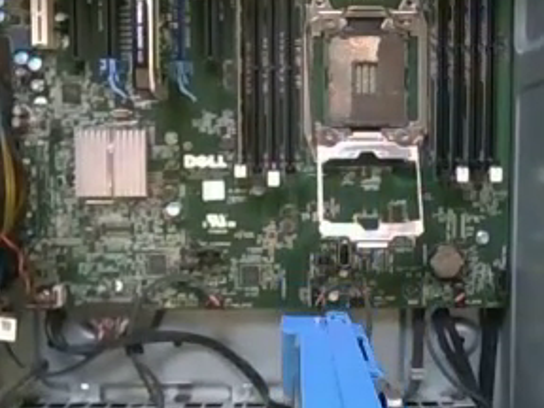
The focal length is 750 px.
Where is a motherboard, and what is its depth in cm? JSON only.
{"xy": [248, 63], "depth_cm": 46.2}
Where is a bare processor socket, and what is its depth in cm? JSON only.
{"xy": [363, 63], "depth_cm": 46.3}
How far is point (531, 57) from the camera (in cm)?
43.9
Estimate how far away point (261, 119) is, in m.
0.465
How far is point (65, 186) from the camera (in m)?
0.470
